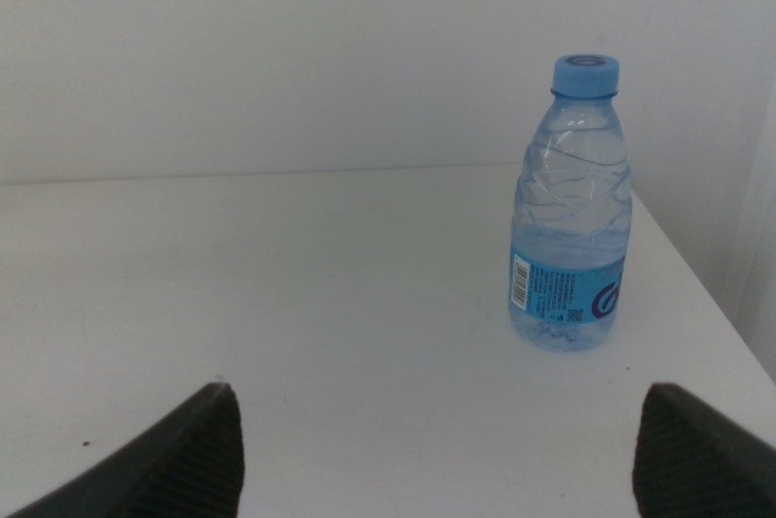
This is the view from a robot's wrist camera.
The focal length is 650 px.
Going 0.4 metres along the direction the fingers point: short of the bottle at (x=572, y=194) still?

no

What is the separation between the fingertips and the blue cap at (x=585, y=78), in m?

0.241

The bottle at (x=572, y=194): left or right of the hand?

right

